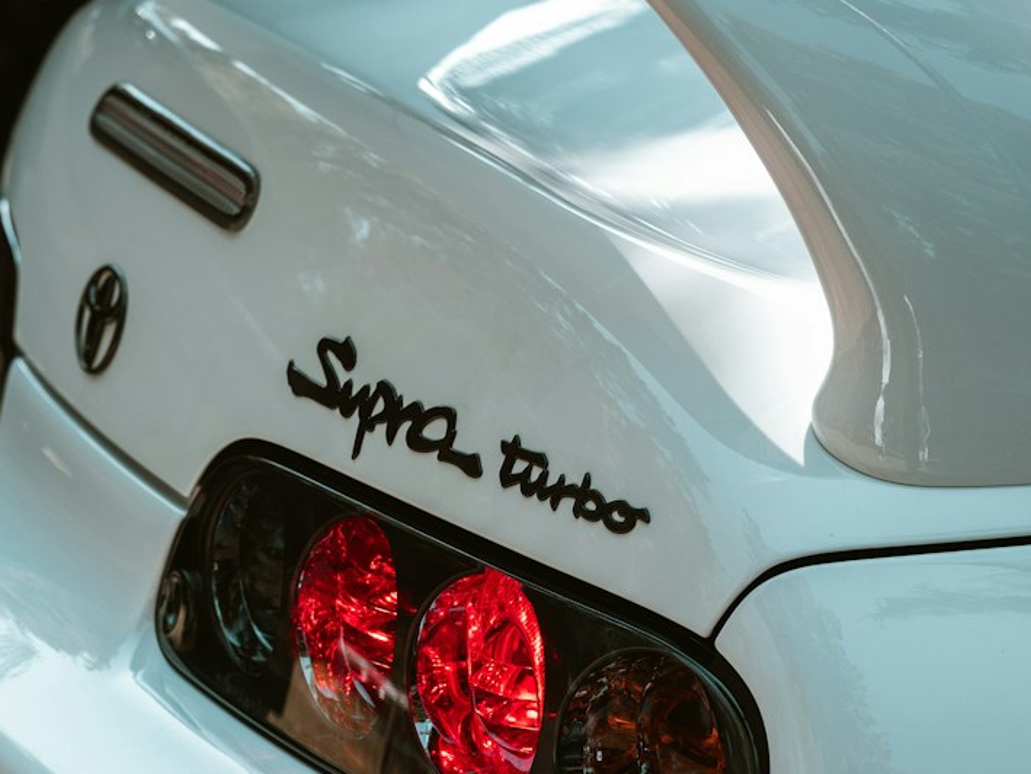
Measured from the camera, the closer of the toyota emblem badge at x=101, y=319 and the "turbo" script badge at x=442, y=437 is the "turbo" script badge.
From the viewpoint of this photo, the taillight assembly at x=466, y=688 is 1.51 m away.
